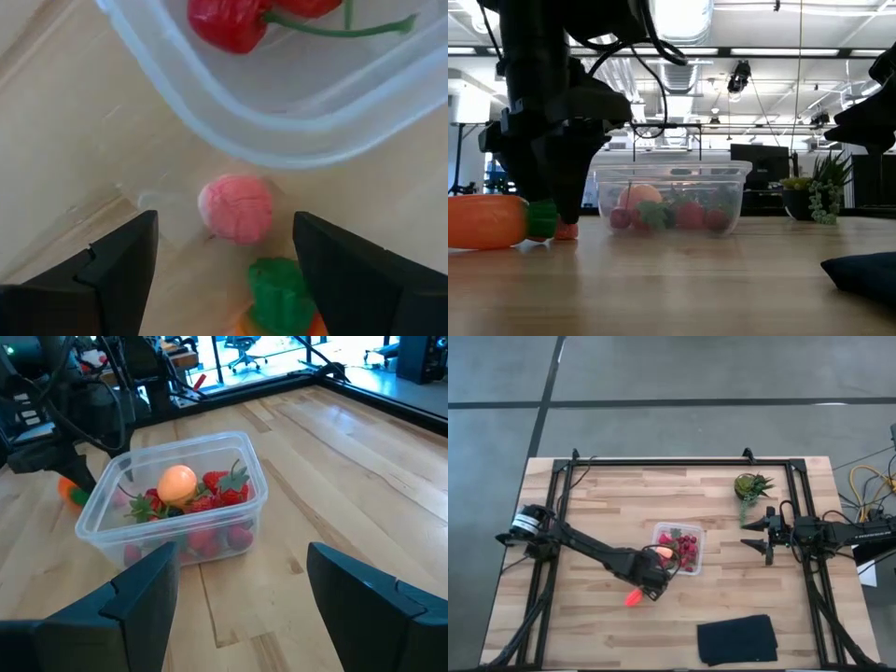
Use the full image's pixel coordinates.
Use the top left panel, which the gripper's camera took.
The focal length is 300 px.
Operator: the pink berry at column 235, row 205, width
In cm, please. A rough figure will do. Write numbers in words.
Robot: Three centimetres
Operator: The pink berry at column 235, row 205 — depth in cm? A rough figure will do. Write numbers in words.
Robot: Twelve centimetres
